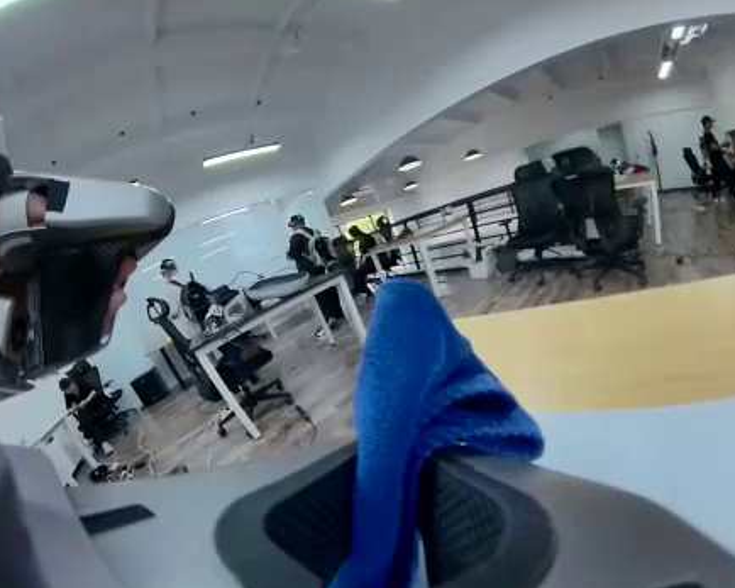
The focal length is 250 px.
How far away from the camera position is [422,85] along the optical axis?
285.5 cm

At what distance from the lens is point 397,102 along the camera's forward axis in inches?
128.31

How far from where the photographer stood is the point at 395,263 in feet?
13.571

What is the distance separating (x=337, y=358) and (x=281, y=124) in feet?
14.710

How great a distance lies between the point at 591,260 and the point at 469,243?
4.797 feet

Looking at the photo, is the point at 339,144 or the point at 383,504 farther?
the point at 339,144

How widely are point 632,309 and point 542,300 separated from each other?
1901 millimetres

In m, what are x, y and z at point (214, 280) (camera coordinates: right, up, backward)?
(-2.885, 0.282, -4.522)

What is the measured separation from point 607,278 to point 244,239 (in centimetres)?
554.7

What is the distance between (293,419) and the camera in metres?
1.686

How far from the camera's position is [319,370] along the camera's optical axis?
7.675 feet

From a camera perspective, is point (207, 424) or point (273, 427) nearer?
point (273, 427)

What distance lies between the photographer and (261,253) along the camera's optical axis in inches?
196.33

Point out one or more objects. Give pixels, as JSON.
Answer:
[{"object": "blue cloth", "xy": [419, 387]}, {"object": "white board", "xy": [664, 461]}]

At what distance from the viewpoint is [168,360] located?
365.7 centimetres

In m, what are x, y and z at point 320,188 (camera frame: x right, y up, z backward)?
(-1.069, 2.364, -5.594)

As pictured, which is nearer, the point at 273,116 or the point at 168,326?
the point at 168,326

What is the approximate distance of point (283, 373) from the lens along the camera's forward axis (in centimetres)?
259.3
